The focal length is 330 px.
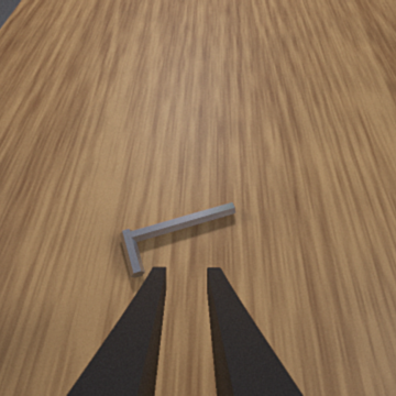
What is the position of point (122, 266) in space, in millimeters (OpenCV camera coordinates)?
(-49, 44, 208)

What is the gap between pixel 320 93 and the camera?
1.049 ft

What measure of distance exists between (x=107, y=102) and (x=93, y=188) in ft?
0.327

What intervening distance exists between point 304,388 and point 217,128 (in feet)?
0.655

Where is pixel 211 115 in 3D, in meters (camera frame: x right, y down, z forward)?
(0.012, -0.075, 0.296)

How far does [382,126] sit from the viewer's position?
0.295 m

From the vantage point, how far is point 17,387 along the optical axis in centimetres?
16.7

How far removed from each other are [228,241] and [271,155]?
0.291 feet

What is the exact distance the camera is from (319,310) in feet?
0.651

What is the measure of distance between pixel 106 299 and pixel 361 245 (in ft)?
0.559

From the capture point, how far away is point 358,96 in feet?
1.046

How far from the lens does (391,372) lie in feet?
0.594

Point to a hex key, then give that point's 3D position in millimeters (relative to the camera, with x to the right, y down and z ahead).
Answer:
[163,229], at (-23, 21, 217)

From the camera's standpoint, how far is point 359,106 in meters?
0.310

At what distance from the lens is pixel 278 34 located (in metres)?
0.380
